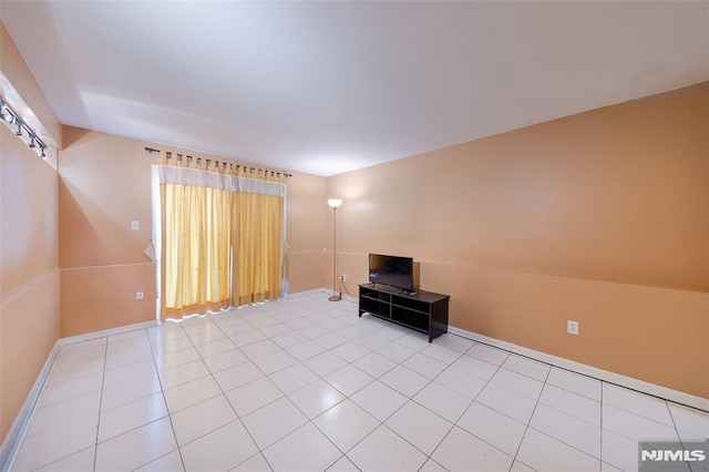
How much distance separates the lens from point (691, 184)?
77.0 inches

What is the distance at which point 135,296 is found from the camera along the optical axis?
10.6ft

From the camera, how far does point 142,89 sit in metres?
2.08

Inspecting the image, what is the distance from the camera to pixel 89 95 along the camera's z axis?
7.17ft

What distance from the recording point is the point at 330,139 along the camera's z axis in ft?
10.3

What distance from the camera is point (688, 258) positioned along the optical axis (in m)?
1.97

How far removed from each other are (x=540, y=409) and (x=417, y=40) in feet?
9.08

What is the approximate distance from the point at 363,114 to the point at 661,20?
1977mm

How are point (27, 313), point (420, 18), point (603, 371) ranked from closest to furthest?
point (420, 18) < point (27, 313) < point (603, 371)

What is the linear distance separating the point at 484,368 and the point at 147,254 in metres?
4.31

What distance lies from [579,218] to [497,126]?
4.12ft

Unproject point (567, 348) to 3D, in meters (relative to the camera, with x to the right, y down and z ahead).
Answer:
(2.10, 1.11, 2.43)

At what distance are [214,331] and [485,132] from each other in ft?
13.7

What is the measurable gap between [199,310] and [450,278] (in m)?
3.68

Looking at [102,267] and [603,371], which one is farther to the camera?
[102,267]

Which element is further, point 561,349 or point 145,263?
point 145,263

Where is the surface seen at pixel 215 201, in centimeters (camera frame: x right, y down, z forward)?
(-218, -55, 386)

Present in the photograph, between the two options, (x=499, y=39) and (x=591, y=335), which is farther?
(x=591, y=335)

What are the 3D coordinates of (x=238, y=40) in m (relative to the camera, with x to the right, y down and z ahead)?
(-0.73, -1.23, 1.54)

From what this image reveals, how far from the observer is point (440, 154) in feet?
11.3

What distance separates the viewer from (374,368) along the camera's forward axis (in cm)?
242

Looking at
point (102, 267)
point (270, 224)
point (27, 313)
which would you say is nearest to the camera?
point (27, 313)

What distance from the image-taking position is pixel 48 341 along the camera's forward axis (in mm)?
2373
